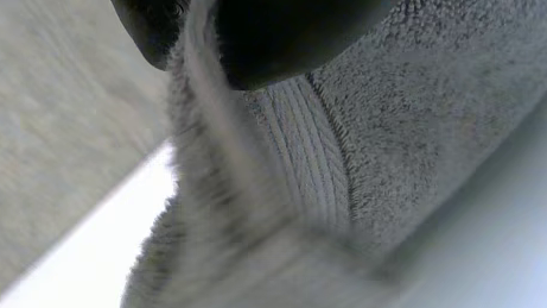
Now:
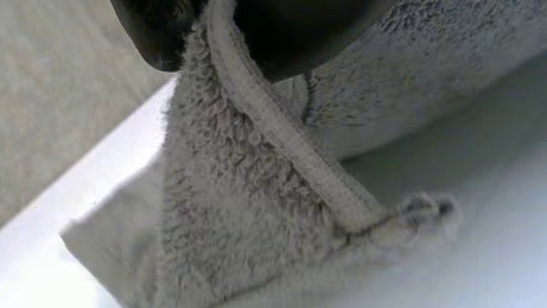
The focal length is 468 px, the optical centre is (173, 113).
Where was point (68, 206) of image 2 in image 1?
[76, 268]
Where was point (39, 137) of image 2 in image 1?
[45, 196]
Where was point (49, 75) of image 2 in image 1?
[54, 133]
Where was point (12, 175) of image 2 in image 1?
[18, 235]
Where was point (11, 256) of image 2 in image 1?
out of view
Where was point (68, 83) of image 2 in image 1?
[73, 141]
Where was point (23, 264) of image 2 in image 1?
out of view
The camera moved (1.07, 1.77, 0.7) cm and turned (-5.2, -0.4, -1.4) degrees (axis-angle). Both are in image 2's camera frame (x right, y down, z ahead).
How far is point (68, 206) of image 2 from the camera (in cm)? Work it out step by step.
Match in image 1: (76, 268)
Lens distortion: small
Without the rotation = (76, 268) rotated by (5.2, 0.4, 1.4) degrees = (79, 220)
Disparity in y = 220 − 206 = 14 px
Pixels from centre = 220 − 113 = 107 px
Depth = (focal length × move down − pixels from centre × move ahead) ÷ disparity = (468 × 1.77 − 107 × 0.7) ÷ 14 = (828.36 − 74.9) ÷ 14 = 753.46 ÷ 14 = 53.8 cm
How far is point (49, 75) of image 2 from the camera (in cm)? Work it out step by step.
Match in image 1: (54, 133)
Lens distortion: small
Without the rotation = (54, 133) rotated by (5.2, 0.4, 1.4) degrees = (57, 88)
Disparity in y = 88 − 75 = 13 px
Pixels from centre = 88 − 113 = -25 px
Depth = (focal length × move down − pixels from centre × move ahead) ÷ disparity = (468 × 1.77 − (-25) × 0.7) ÷ 13 = (828.36 − (-17.5)) ÷ 13 = 845.86 ÷ 13 = 65.1 cm
